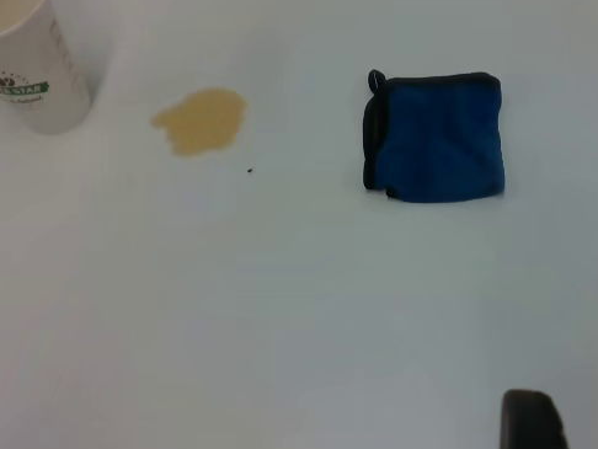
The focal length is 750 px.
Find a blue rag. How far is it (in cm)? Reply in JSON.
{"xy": [436, 137], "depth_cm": 59.4}
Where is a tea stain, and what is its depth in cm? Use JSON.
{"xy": [198, 121], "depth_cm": 64.0}
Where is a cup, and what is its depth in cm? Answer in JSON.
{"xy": [31, 53], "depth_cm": 55.1}
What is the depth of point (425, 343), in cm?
51.9
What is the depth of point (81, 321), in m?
0.547
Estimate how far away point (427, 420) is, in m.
0.490
